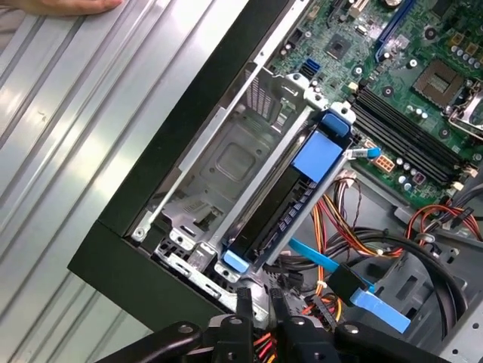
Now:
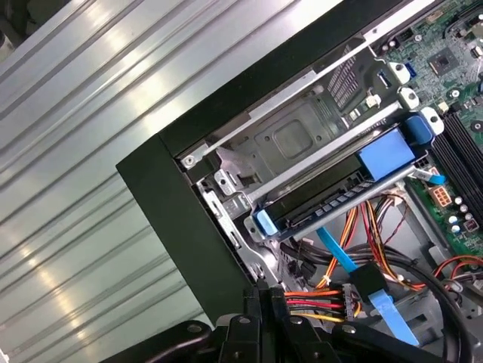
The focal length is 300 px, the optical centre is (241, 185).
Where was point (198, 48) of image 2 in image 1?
[114, 110]
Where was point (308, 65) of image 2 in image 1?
[215, 105]
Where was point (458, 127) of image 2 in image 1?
[373, 98]
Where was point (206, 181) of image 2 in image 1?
[165, 242]
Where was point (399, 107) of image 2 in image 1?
[311, 110]
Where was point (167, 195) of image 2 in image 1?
[130, 275]
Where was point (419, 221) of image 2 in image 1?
[376, 191]
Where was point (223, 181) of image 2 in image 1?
[180, 239]
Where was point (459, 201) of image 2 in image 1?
[400, 161]
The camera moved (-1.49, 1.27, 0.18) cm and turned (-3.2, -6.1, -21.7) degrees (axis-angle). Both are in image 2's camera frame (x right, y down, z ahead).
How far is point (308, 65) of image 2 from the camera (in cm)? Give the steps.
Match in image 1: (215, 105)
Lens distortion: small
Corrected for the turn = (215, 105) rotated by (3.2, 6.1, 21.7) degrees = (281, 89)
Parallax in x = 281 − 308 = -27 px
Pixels from centre = 281 − 241 = 40 px
Depth = (focal length × move right − pixels from centre × move ahead) ÷ parallax = (300 × (-1.49) − 40 × 0.18) ÷ (-27) = (-447 − 7.2) ÷ (-27) = -454.2 ÷ (-27) = 16.8 cm
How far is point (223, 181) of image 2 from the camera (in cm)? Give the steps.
Match in image 1: (180, 239)
Lens distortion: small
Corrected for the turn = (180, 239) rotated by (3.2, 6.1, 21.7) degrees = (200, 202)
Parallax in x = 200 − 223 = -23 px
Pixels from centre = 200 − 241 = -41 px
Depth = (focal length × move right − pixels from centre × move ahead) ÷ parallax = (300 × (-1.49) − (-41) × 0.18) ÷ (-23) = (-447 − (-7.38)) ÷ (-23) = -439.62 ÷ (-23) = 19.1 cm
